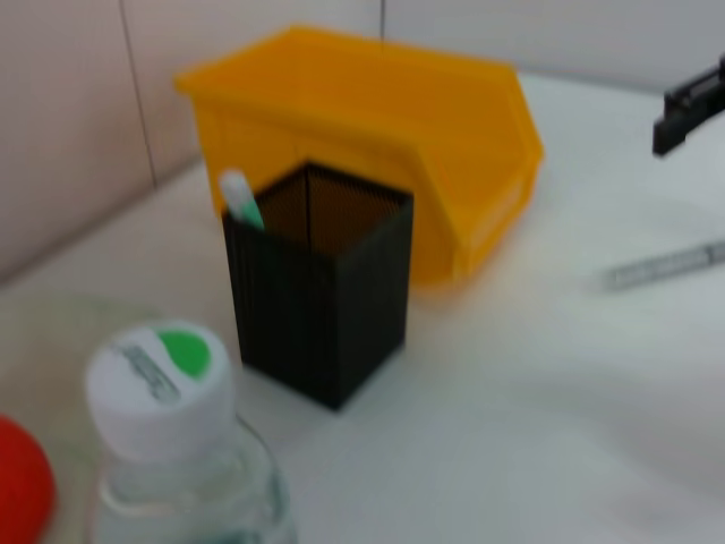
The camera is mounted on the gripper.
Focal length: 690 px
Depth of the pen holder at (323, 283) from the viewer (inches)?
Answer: 12.8 in.
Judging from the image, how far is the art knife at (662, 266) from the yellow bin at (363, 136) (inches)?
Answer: 8.9 in.
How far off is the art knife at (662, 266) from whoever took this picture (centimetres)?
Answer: 47.0 cm.
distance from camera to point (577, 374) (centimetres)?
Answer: 40.2 cm.
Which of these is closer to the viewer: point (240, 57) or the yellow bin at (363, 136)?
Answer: The yellow bin at (363, 136).
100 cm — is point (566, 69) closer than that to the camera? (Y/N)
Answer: Y.
